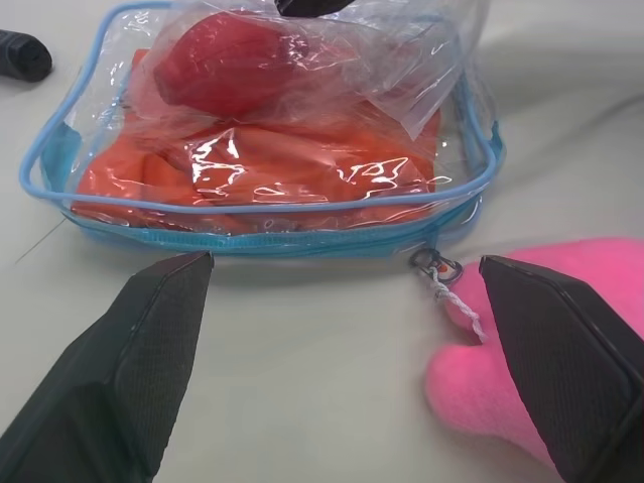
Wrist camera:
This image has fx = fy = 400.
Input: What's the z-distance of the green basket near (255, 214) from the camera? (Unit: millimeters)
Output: No green basket in view.
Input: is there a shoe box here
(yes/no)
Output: No.
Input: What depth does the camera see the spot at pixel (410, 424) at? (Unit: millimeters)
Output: 153
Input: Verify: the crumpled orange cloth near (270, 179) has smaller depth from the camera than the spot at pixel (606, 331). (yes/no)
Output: No.
